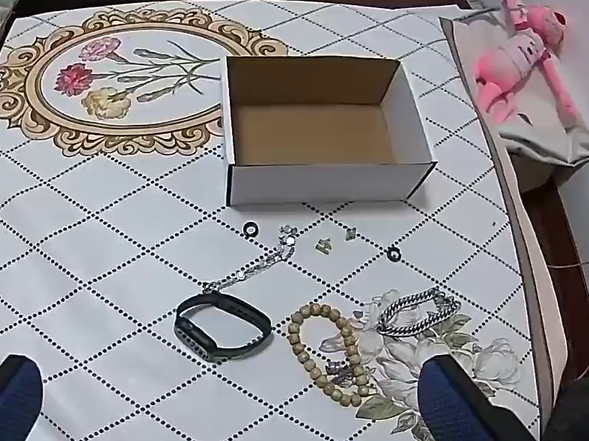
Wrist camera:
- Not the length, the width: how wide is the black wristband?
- 7.2 centimetres
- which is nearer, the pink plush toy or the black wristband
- the black wristband
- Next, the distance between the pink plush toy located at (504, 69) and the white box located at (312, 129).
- 64.1 centimetres
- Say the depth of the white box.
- 45.4 centimetres
